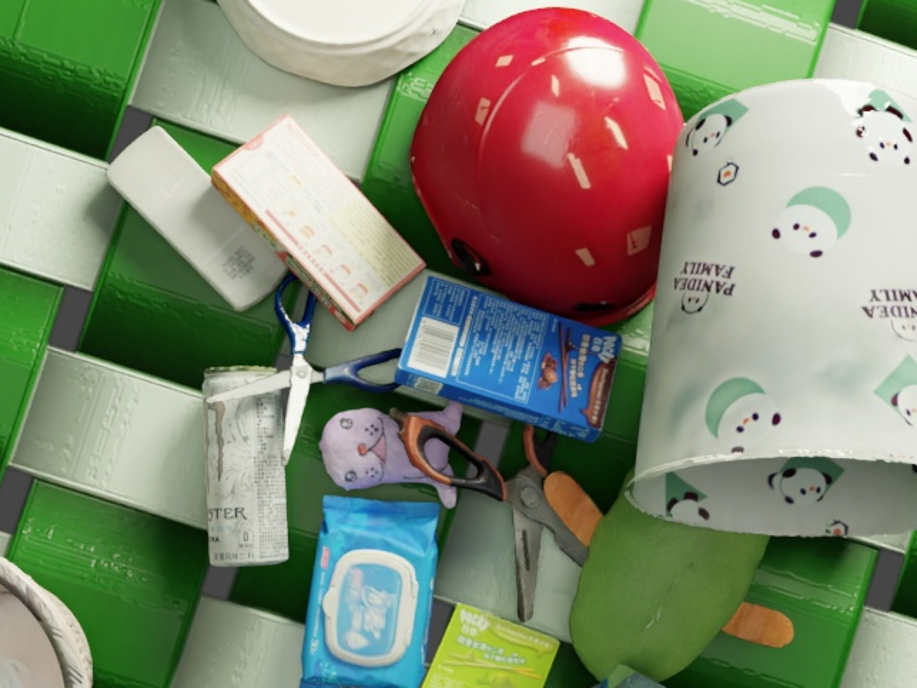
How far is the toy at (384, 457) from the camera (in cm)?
99.4
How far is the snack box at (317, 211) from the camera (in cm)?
98.8
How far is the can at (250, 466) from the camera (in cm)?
97.6
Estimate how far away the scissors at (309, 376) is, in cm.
97.0
